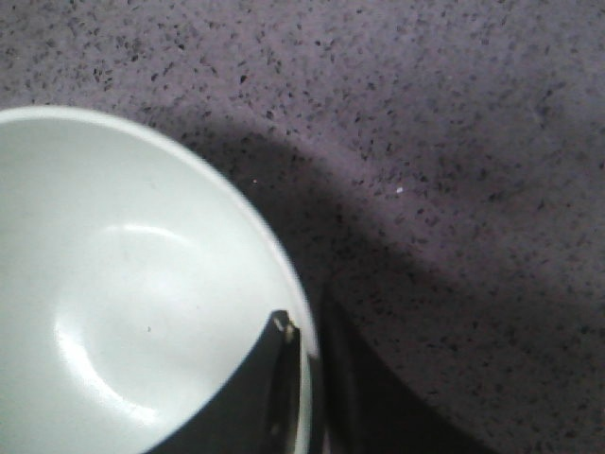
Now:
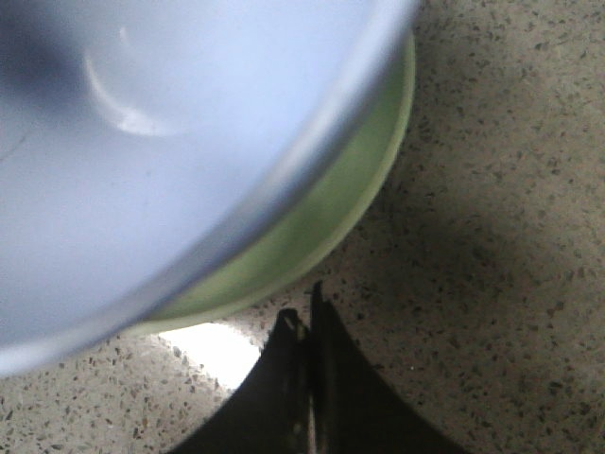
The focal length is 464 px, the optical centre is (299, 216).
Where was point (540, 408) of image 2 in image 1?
out of view
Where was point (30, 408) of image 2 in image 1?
out of view
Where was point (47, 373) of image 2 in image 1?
out of view
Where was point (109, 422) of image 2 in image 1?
out of view
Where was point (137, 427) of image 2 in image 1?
out of view
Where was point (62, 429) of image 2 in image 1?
out of view
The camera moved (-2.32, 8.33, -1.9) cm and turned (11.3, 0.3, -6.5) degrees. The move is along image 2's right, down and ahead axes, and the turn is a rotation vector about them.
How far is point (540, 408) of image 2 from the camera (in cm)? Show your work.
Same point in image 1: out of view, so can't triangulate
Depth by eye ≈ 14.6 cm
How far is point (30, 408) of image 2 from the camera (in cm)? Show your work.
Same point in image 1: out of view, so can't triangulate
Depth by eye ≈ 16.1 cm
